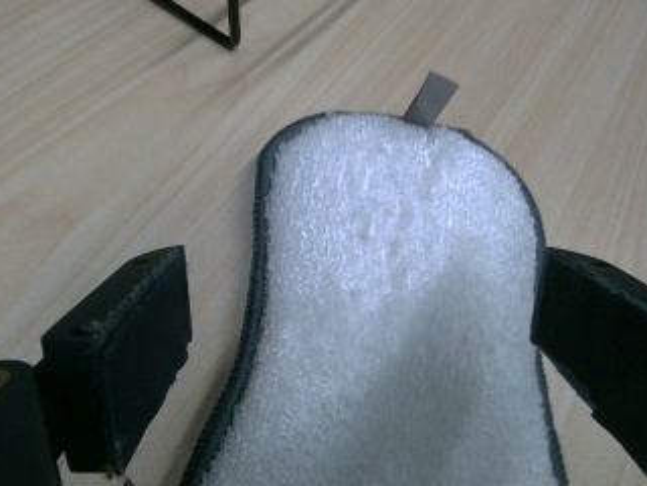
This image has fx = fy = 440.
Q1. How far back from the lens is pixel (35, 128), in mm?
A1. about 148 mm

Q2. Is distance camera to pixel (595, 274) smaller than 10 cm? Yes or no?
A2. yes

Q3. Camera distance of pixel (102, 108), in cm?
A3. about 15.5 cm

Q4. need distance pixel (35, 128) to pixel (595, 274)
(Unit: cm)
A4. about 16.8 cm

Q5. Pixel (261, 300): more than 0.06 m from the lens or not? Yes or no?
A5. yes

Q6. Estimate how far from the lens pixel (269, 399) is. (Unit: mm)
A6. about 114 mm

